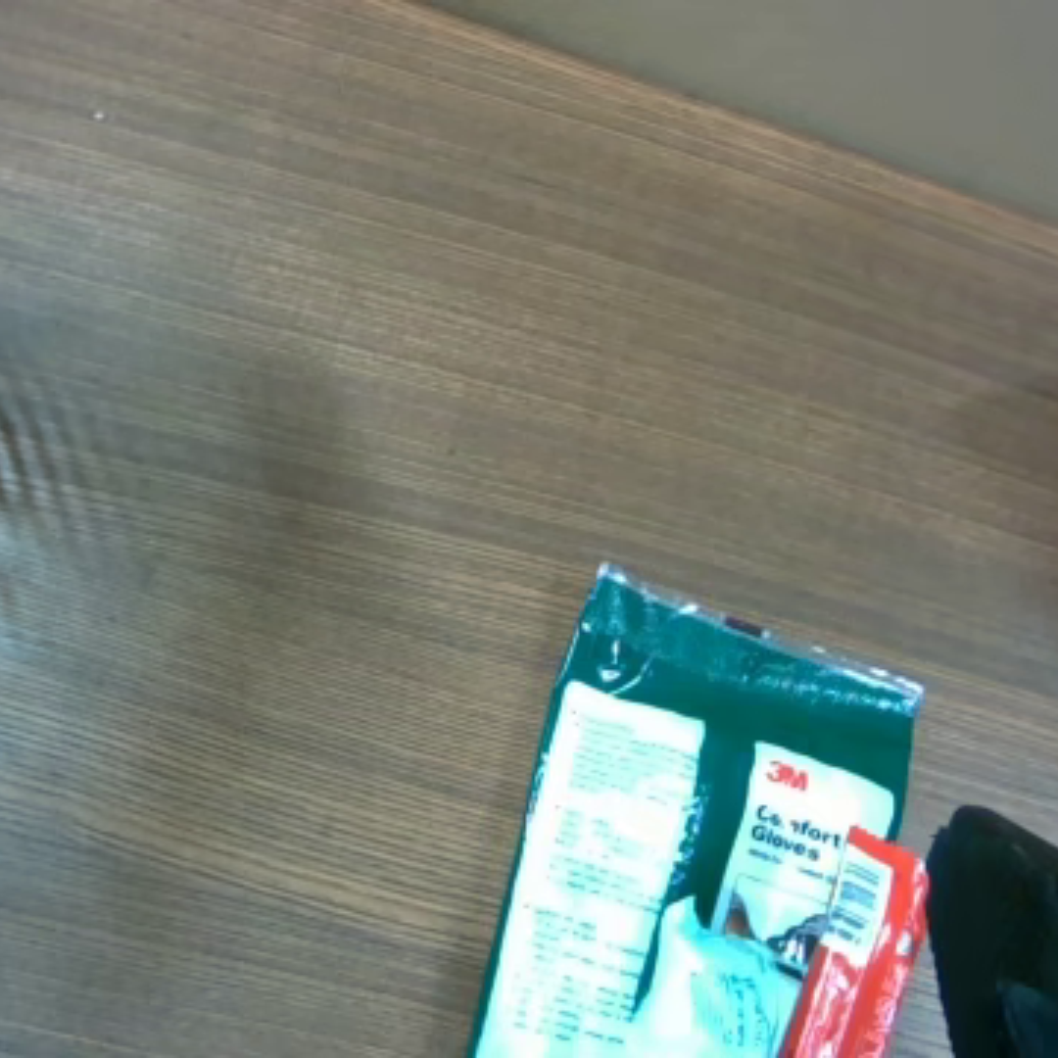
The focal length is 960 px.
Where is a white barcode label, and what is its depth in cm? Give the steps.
Location: (859, 900)
Endpoints: (846, 956), (870, 859)
Apparent span = sqrt((870 - 846)**2 + (956 - 859)**2) = 100 px
True span ~ 3.4 cm
Depth = focal length * true span / apparent span = 960 * 3.4 / 100 = 32.6 cm
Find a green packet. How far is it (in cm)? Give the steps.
Location: (730, 739)
Endpoints: (530, 808), (833, 883)
Apparent span = sqrt((833 - 530)**2 + (883 - 808)**2) = 312 px
True span ~ 11.1 cm
Depth = focal length * true span / apparent span = 960 * 11.1 / 312 = 34.2 cm
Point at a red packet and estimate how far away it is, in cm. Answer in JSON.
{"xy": [859, 965], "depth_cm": 32.8}
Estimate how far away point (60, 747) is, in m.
0.325
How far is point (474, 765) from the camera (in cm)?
34.2
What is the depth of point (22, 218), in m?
0.380
